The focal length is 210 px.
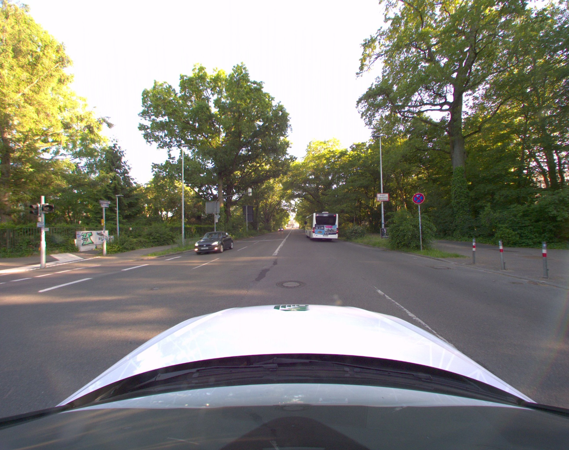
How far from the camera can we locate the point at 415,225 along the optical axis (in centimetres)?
1237

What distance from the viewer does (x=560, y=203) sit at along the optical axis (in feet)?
35.7

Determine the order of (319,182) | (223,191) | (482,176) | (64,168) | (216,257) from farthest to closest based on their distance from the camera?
(319,182) → (223,191) → (64,168) → (482,176) → (216,257)

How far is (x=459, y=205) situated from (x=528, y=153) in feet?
19.6

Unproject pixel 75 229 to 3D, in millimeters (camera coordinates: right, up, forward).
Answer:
(-15948, -448, 15972)

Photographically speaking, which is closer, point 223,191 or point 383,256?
point 383,256

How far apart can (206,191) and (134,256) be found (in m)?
18.0

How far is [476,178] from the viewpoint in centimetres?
1658

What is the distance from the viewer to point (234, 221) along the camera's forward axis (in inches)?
1260

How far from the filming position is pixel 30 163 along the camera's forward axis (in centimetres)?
1535

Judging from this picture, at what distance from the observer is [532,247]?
11745mm

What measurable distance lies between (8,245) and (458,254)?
2617cm

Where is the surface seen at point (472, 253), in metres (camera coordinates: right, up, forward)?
(8.81, -1.43, 10.21)

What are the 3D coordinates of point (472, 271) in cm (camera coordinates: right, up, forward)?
(597, -154, 691)

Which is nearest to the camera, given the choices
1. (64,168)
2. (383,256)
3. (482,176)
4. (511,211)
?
(383,256)

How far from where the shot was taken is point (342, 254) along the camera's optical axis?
11.3 meters

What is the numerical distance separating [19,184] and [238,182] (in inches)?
802

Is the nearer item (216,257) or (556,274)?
(556,274)

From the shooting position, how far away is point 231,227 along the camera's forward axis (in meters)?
30.5

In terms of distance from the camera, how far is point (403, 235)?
41.2ft

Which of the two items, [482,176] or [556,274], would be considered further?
[482,176]

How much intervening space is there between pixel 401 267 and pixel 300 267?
11.9 feet

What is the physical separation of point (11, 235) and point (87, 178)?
609 cm
